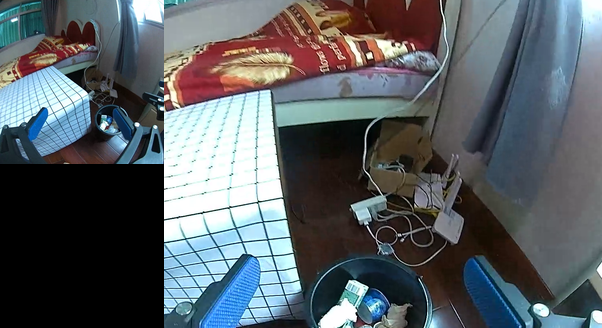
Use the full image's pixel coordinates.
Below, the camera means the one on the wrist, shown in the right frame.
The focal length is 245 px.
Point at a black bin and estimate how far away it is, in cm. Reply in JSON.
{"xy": [319, 289], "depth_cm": 45.6}
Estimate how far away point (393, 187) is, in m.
0.988
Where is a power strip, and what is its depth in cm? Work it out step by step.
Pixel: (369, 208)
Opposite edges: (354, 216), (387, 205)
Size in the image = √((387 - 354)² + (216 - 205)²) = 35 px
Real size ≈ 13.3 cm
Distance from the camera = focal length · real size / size in the image = 245 · 13.3 / 35 = 93.1 cm
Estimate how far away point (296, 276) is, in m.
0.436
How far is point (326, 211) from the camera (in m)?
0.920
